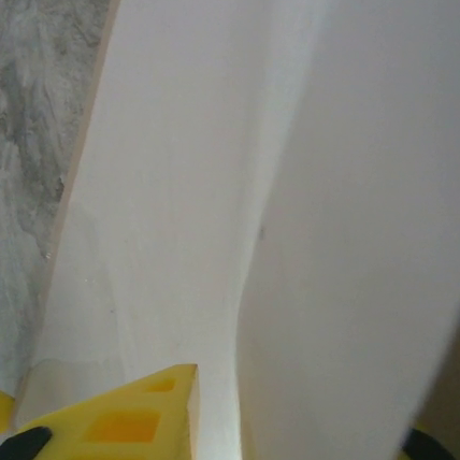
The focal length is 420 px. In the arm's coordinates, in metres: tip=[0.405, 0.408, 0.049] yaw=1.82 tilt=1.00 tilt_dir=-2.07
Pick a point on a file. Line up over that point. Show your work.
File: at (191, 180)
Spot straight below the gripper: (283, 369)
Offset right in the picture ≈ -0.035 m
Offset up in the picture ≈ 0.058 m
Picture right, in the arm's axes = (cos(yaw), sin(yaw)) = (cos(1.82), sin(1.82)) = (-0.247, 0.969)
Picture up, in the arm's axes = (-sin(yaw), cos(yaw)) = (-0.969, -0.247)
Move = offset right × picture right + offset up × picture up = -0.035 × (-0.247, 0.969) + 0.058 × (-0.969, -0.247) = (-0.048, -0.048) m
Target = tip + move = (0.405, 0.408) + (-0.048, -0.048) = (0.357, 0.360) m
Distance to move = √((-0.048)² + (-0.048)²) = 0.068 m
Lined up to begin with (within 0.02 m)? 0.068 ≥ 0.02, so no
